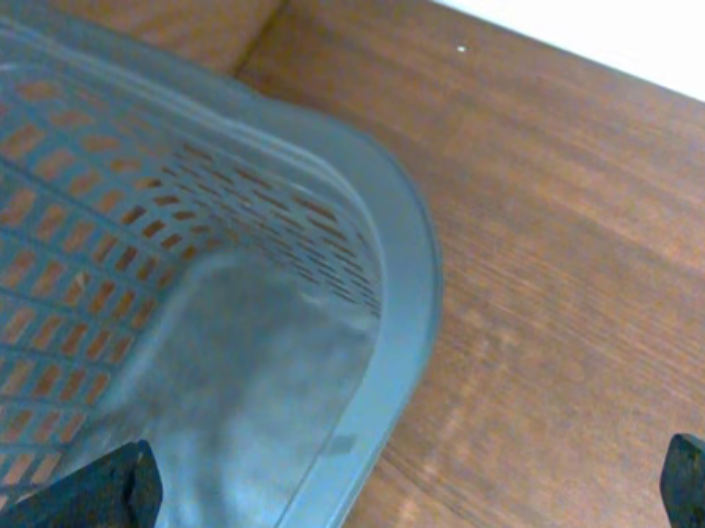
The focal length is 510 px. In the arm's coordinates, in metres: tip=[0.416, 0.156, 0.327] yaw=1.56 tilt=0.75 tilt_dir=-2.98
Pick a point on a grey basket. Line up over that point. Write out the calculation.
Grey basket: at (106, 164)
Spot straight below the gripper: (478, 442)
Error right in the picture ≈ -0.239 m
Error up in the picture ≈ 0.179 m
Picture right, in the arm's axes = (cos(yaw), sin(yaw)) = (cos(1.56), sin(1.56)) = (0.011, 1.000)
Picture up, in the arm's axes = (-sin(yaw), cos(yaw)) = (-1.000, 0.011)
Move = error right × picture right + error up × picture up = -0.239 × (0.011, 1.000) + 0.179 × (-1.000, 0.011) = (-0.182, -0.237) m
New position = tip + move = (0.416, 0.156) + (-0.182, -0.237) = (0.234, -0.081) m
Length of the move = √((-0.182)² + (-0.237)²) = 0.299 m
Lined up already (within 0.02 m)? 0.299 ≥ 0.02, so no
